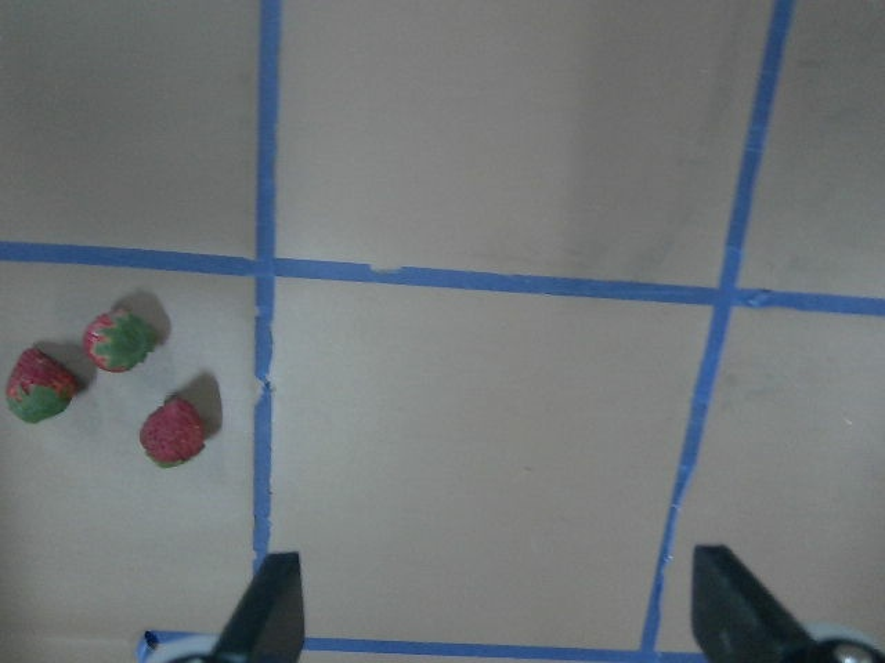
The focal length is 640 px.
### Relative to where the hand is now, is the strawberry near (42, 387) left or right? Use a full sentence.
To grasp the strawberry near (42, 387), the jaws have to slide left.

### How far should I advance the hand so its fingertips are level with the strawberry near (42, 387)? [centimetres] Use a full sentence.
The forward distance from the fingertips along the gripper's pointing direction to the strawberry near (42, 387) is 15.8 cm.

